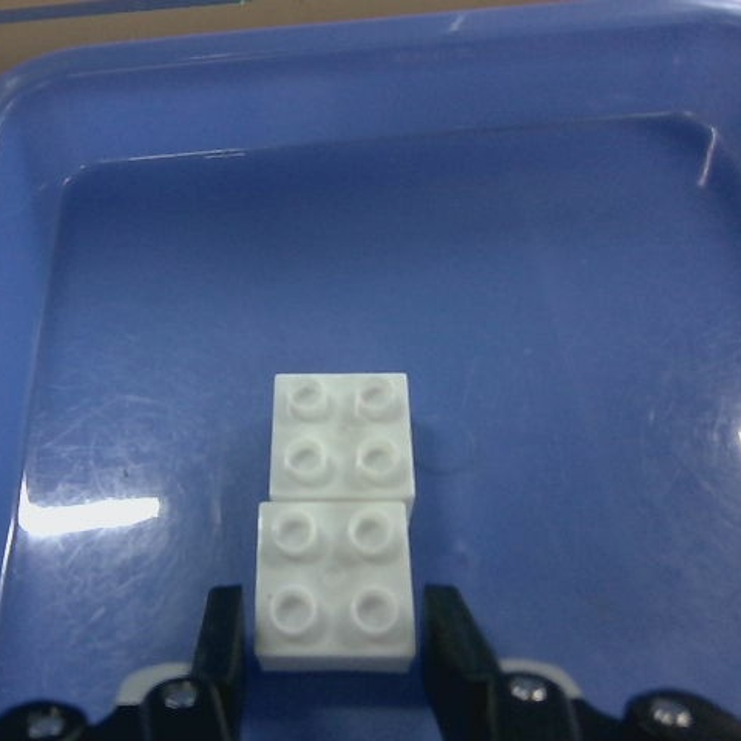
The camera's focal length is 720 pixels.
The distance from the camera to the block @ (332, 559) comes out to 5.9 inches.
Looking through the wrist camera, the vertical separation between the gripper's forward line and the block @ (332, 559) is 0.8 inches up.
